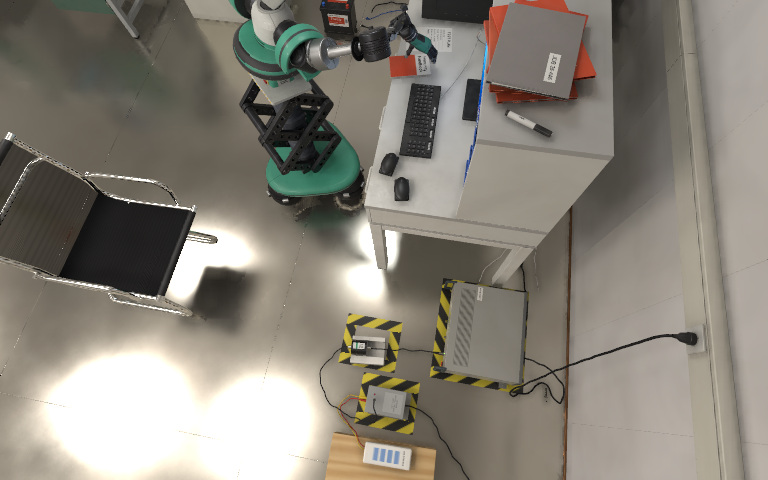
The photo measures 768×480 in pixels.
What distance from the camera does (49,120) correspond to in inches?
114.67

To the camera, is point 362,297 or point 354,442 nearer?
point 354,442

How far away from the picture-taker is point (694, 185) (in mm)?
1270

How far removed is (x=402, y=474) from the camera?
76.31 inches

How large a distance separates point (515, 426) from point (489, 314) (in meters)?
0.566

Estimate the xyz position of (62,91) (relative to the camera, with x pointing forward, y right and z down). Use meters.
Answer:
(3.004, -2.313, -1.068)

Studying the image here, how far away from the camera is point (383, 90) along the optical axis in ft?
9.469

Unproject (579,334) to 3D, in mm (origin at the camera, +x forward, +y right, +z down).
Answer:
(2093, 980, 474)

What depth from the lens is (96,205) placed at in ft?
6.704

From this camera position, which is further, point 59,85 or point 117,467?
point 59,85

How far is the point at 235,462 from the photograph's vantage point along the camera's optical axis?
2076 mm

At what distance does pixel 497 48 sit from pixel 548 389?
5.614 feet

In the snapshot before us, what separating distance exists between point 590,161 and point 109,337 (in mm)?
2530

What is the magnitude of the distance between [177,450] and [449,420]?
1381 millimetres

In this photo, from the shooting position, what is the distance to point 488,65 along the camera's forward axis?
121.2 centimetres

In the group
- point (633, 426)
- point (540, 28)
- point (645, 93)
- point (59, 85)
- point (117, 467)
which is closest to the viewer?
point (540, 28)

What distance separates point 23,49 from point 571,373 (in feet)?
14.392

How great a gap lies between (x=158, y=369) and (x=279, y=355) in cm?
65.9

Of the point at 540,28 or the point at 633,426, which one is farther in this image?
the point at 633,426

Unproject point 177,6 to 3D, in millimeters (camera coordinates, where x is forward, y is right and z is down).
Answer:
(3273, -1619, -1830)

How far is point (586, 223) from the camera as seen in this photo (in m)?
2.229

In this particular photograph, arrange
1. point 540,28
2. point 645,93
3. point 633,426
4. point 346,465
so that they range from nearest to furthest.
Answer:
1. point 540,28
2. point 633,426
3. point 645,93
4. point 346,465

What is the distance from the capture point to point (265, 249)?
8.164 ft
